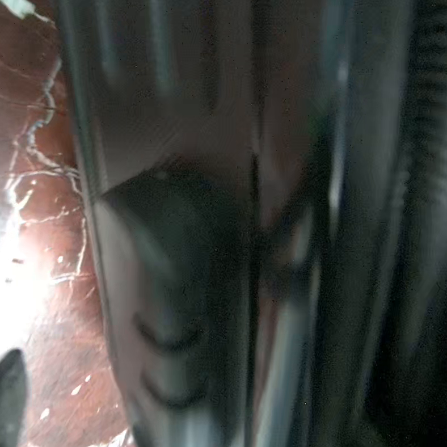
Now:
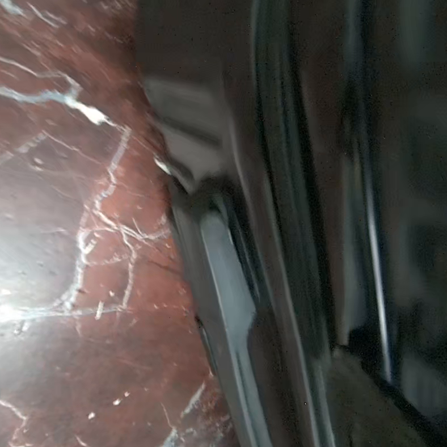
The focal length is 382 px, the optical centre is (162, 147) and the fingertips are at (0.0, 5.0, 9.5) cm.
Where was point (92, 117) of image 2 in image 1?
[12, 5]
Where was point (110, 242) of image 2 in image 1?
[53, 191]
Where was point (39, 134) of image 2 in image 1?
out of view
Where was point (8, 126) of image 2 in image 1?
out of view
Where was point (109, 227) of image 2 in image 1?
[50, 169]
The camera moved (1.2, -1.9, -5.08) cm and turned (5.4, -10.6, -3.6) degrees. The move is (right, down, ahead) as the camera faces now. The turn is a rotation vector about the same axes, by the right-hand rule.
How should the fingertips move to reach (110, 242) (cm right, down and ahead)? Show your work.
Same point in image 1: (53, 191)
Lens distortion: small, but non-square pixels can throw off triangulation
Depth ~ 20.0 cm
Right of the camera ~ -2.7 cm
Down from the camera ~ 4.7 cm
From the fingertips = (right, down, depth) - fingertips = (-2.7, 4.7, 20.0) - (0.0, 5.0, 9.5) = (-2.7, -0.3, 10.5) cm
Is that point where the fingertips would close? no
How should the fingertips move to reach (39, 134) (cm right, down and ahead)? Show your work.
Same point in image 1: out of view, so can't triangulate
Depth ~ 17.3 cm
Right of the camera = (x - centre x) * depth / focal length = (39 - 162) * 17.3 / 382 = -5.6 cm
Down from the camera = (y - centre y) * depth / focal length = (134 - 147) * 17.3 / 382 = -0.6 cm
From the fingertips = (right, down, depth) - fingertips = (-5.6, -0.6, 17.3) - (0.0, 5.0, 9.5) = (-5.6, -5.6, 7.8) cm
Is that point where the fingertips would close? no
